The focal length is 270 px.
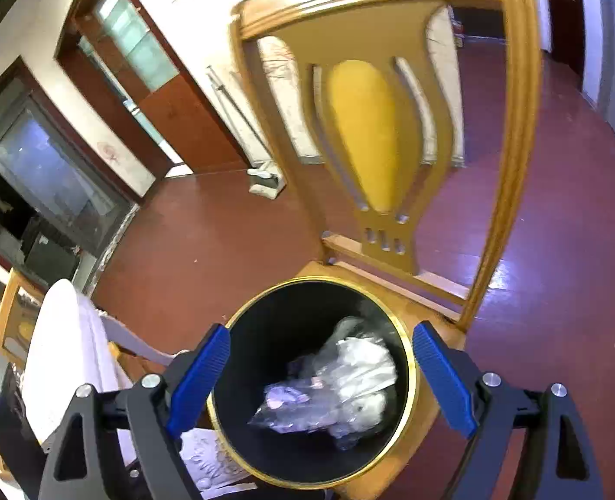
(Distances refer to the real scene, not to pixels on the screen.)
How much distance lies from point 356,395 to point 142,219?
2654 millimetres

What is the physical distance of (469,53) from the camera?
1793 millimetres

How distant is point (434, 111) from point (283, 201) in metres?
1.282

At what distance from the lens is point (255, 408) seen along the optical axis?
31.6 cm

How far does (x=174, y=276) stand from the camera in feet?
4.995

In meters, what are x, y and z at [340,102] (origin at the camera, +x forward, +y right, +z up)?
(0.289, 0.038, 0.181)

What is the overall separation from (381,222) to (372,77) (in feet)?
0.776

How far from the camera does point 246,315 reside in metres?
0.321

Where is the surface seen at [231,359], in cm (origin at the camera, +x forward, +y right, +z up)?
(30.7, -9.8, -13.8)

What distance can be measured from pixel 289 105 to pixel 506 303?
1.319 metres

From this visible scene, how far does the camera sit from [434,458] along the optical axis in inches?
22.27

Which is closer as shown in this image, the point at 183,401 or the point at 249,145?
the point at 183,401

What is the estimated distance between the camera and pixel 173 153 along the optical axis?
270.2cm

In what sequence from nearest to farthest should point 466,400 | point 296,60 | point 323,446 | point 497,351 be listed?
point 466,400
point 296,60
point 323,446
point 497,351

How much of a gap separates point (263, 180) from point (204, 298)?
772 millimetres

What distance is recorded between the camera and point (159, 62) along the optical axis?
4.378ft

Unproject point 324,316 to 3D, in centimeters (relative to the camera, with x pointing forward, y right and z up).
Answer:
(34.6, 2.3, -8.8)

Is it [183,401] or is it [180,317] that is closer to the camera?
[183,401]

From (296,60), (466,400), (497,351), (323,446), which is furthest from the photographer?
(497,351)

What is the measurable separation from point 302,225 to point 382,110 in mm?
1054

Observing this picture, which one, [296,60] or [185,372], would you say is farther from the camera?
[296,60]

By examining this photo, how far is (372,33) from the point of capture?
189mm

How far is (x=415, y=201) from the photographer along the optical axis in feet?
1.097
